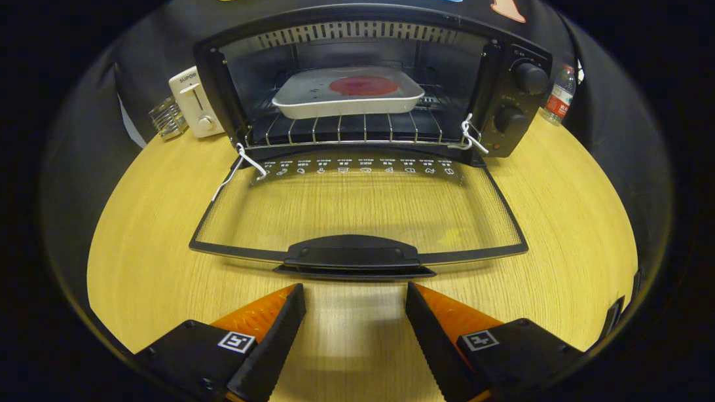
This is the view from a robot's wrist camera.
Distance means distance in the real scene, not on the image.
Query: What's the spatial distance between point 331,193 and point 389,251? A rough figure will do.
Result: 107 millimetres
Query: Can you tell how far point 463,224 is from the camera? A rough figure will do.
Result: 182 millimetres
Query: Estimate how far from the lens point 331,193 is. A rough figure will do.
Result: 211 millimetres
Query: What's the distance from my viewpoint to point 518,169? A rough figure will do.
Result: 224 millimetres
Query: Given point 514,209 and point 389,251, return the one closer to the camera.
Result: Point 389,251
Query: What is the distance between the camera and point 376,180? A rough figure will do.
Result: 218 millimetres
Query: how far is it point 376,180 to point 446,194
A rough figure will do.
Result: 74 millimetres
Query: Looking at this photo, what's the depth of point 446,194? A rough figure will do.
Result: 203 millimetres
